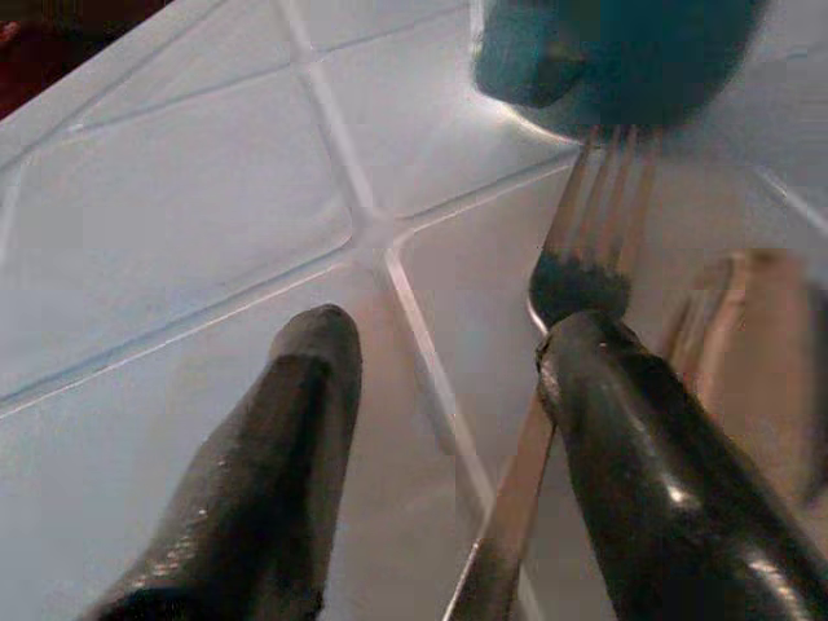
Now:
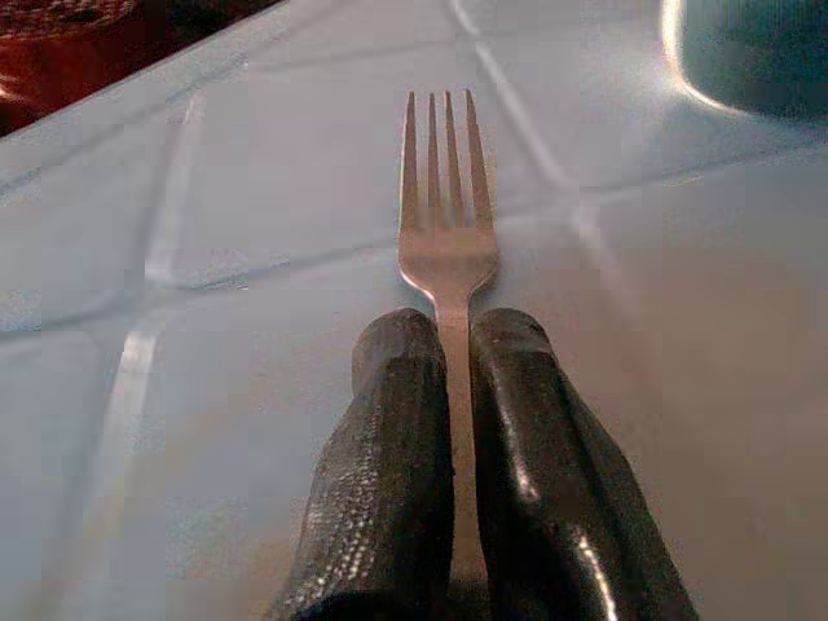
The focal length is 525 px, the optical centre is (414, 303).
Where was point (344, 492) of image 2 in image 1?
on the gripper
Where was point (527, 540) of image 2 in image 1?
on the gripper
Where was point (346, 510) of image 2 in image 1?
on the gripper
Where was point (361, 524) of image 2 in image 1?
on the gripper
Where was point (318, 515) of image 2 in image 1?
on the gripper
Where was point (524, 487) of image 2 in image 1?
on the gripper
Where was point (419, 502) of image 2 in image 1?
on the gripper
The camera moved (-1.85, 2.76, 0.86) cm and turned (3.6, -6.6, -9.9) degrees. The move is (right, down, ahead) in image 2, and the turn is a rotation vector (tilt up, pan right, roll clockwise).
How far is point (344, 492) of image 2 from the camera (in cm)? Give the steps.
In image 1: it moves with the camera, so can't triangulate
Depth by eye: about 5.9 cm
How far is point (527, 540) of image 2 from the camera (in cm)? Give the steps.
In image 1: it moves with the camera, so can't triangulate
Depth by eye: about 6.0 cm
